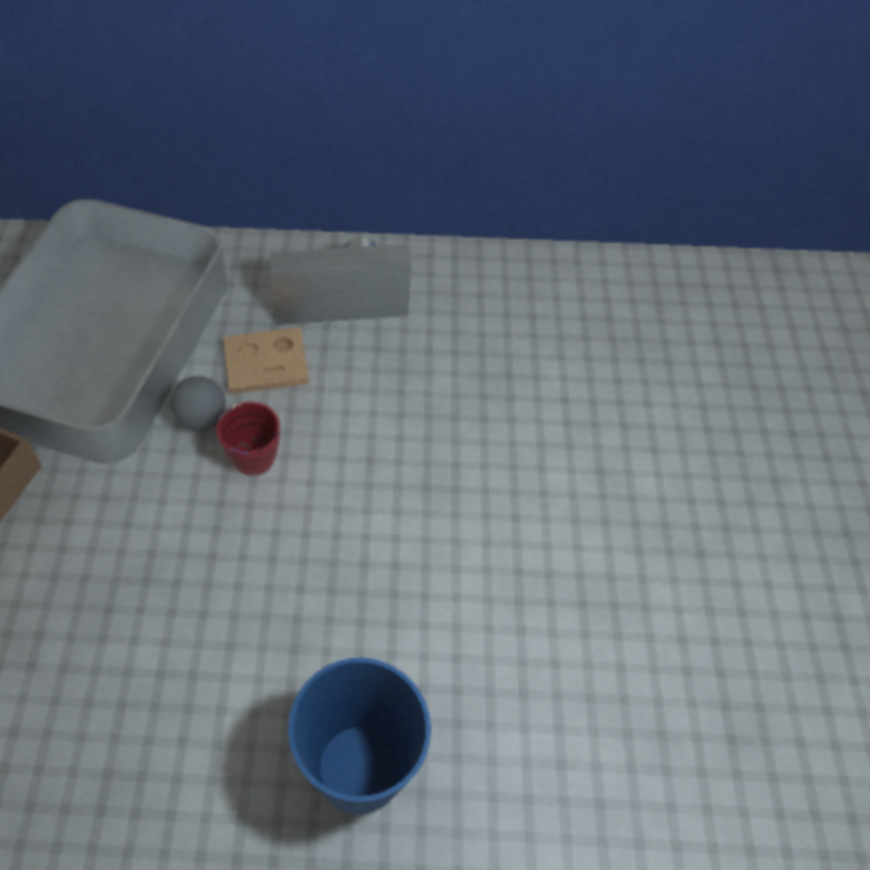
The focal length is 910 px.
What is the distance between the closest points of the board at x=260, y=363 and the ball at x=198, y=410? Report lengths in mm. 14
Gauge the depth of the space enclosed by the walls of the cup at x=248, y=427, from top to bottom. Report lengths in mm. 43
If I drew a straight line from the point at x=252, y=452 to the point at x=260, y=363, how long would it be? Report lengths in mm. 123
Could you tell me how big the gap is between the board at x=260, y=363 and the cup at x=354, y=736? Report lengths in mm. 298
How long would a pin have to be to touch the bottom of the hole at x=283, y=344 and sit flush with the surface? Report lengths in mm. 7
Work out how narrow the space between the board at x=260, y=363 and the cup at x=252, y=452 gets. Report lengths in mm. 49
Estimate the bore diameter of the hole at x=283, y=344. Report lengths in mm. 17
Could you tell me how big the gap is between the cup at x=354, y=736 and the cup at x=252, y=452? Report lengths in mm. 203
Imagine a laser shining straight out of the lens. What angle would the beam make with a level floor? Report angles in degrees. 56
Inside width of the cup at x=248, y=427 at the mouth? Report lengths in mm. 45
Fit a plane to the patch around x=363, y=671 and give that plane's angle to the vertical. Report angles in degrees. 9
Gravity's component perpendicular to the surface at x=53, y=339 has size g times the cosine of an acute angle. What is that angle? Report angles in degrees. 0
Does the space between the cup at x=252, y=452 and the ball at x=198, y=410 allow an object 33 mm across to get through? no
